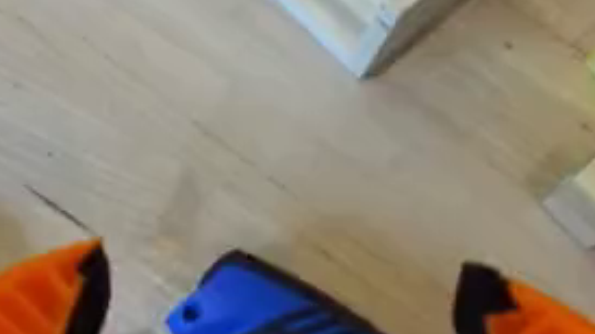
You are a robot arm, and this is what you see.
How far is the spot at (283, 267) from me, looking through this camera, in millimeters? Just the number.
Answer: 332
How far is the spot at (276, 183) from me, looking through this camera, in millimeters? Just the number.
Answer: 347
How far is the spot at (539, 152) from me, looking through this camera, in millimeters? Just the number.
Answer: 383
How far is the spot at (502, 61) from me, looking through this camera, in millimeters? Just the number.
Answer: 399
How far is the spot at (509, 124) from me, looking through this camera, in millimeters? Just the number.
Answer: 386
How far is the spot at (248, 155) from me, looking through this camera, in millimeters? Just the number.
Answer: 349
